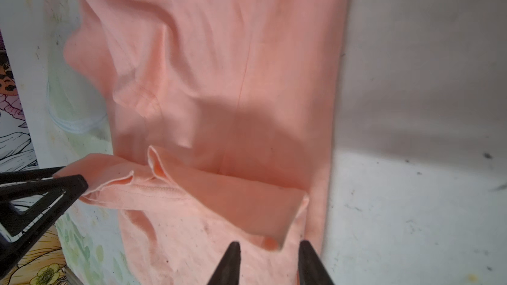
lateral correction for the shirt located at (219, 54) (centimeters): left 3.3
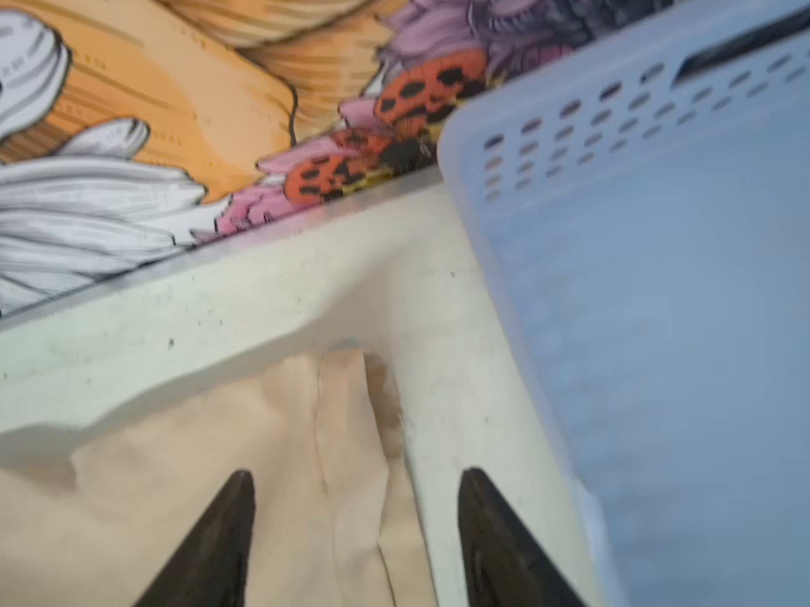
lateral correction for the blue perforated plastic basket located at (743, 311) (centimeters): right 17.1
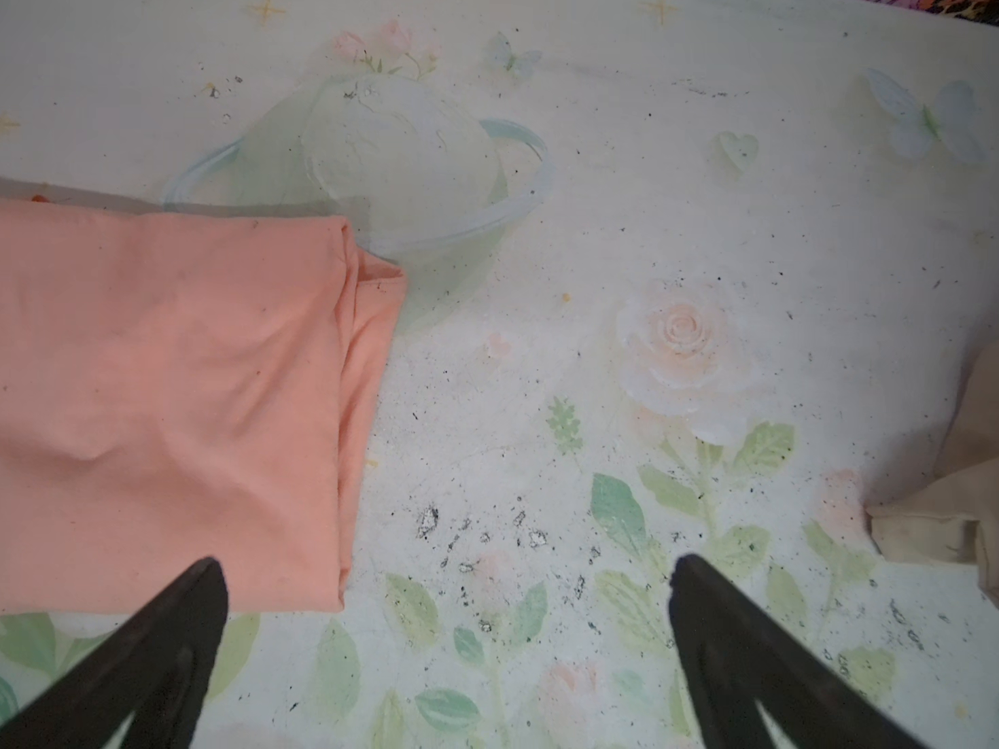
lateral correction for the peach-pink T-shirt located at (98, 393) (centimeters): left 19.7
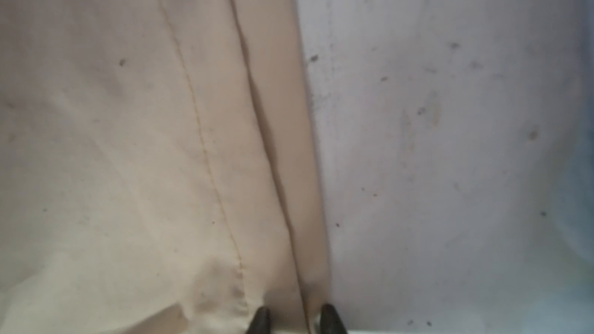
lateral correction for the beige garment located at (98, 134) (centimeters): left 6.5
